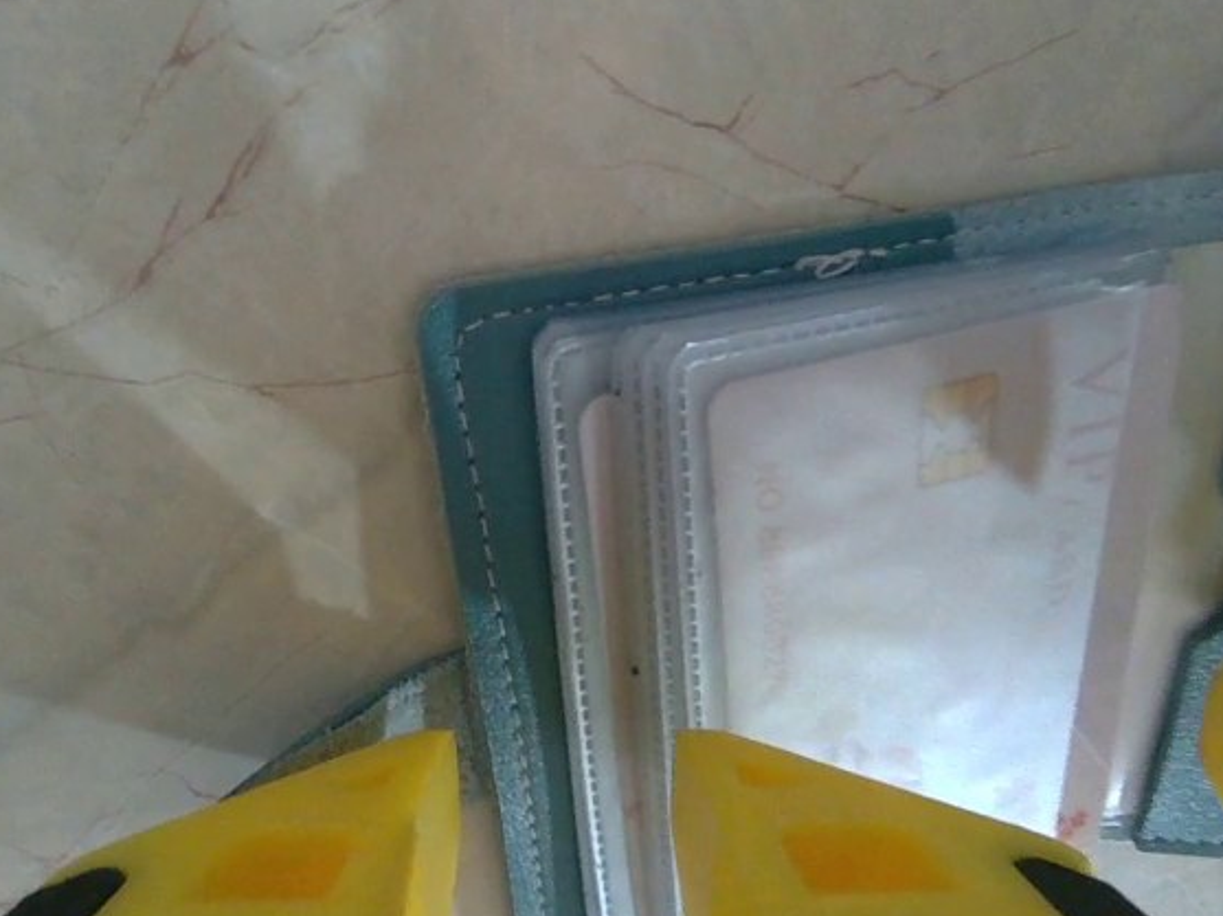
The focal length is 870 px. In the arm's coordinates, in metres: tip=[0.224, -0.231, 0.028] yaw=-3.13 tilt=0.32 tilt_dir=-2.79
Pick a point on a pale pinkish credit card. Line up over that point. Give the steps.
Pale pinkish credit card: at (923, 556)
Spot straight below the gripper: (545, 732)
Gap right in the image ~ 0.040 m
Gap up in the image ~ 0.021 m
Image right, in the arm's axes = (cos(yaw), sin(yaw)) = (cos(-3.13), sin(-3.13)) = (-1.000, -0.012)
Image up, in the arm's axes = (-sin(yaw), cos(yaw)) = (0.012, -1.000)
Move = gap right * image right + gap up * image up = 0.040 * (-1.000, -0.012) + 0.021 * (0.012, -1.000) = (-0.040, -0.021) m
New position = tip + move = (0.224, -0.231) + (-0.040, -0.021) = (0.184, -0.252) m
Length of the move = sqrt((-0.040)**2 + (-0.021)**2) = 0.045 m
Lined up before moving (within 0.02 m)? 0.045 >= 0.02, so no
